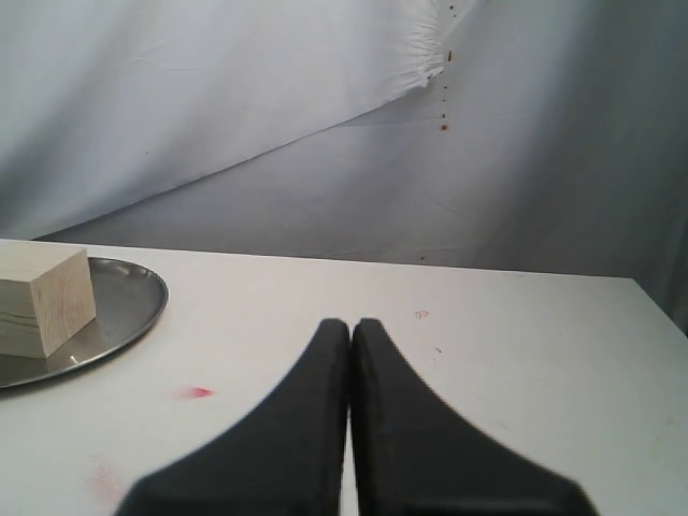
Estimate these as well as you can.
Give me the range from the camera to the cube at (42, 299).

Around 18.6 in

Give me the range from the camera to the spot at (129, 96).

Around 35.6 in

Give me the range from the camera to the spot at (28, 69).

Around 35.2 in

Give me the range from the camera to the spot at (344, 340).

Around 4.1 in

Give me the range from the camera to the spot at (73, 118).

Around 36.4 in

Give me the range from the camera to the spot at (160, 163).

Around 37.4 in

